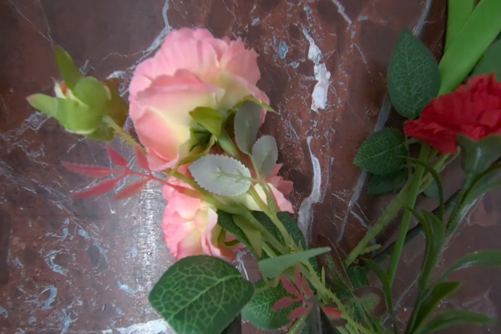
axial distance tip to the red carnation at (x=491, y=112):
43 mm
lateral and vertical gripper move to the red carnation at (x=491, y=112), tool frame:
101 mm right, 74 mm up
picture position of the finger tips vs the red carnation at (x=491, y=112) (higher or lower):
lower
